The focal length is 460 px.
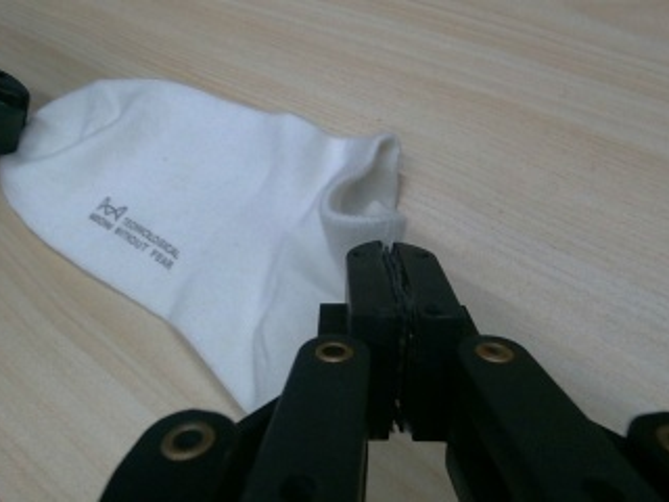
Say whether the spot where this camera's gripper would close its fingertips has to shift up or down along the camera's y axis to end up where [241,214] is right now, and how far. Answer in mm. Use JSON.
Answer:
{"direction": "up", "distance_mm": 19}

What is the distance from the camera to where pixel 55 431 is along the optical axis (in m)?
0.14

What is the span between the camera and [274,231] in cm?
14.1

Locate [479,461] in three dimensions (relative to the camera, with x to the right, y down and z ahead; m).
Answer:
(0.020, 0.029, 0.063)

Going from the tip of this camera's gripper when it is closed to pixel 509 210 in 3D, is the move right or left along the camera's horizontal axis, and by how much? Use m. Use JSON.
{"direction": "right", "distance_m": 0.042}

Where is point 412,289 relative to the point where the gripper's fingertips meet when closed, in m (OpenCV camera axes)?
(0.002, 0.000, -0.032)

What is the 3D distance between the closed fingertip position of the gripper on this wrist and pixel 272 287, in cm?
3.2

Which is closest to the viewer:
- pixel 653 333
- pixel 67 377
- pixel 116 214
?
pixel 653 333

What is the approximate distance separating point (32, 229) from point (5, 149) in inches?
1.48

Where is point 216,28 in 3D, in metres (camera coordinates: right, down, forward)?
(-0.052, -0.099, 0.202)

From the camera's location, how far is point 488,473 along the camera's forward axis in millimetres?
61

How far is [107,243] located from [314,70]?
101 millimetres

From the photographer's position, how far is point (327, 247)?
0.12 m

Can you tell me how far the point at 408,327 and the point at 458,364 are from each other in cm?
1.1

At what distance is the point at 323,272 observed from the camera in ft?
0.38

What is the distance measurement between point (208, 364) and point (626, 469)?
0.11 m

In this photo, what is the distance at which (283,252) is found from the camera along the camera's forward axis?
0.13m

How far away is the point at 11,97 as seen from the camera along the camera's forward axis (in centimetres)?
17.9

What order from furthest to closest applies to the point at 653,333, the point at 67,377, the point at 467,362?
the point at 67,377
the point at 653,333
the point at 467,362

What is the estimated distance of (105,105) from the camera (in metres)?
0.19

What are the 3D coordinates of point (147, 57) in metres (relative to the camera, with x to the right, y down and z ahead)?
(-0.083, -0.086, 0.203)

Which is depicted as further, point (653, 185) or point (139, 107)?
point (139, 107)

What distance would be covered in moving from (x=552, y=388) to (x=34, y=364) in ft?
0.50

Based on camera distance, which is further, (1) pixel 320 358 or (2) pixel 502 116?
(2) pixel 502 116

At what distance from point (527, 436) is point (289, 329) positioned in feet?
0.23

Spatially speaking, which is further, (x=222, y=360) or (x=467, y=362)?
(x=222, y=360)

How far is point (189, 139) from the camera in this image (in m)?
0.17
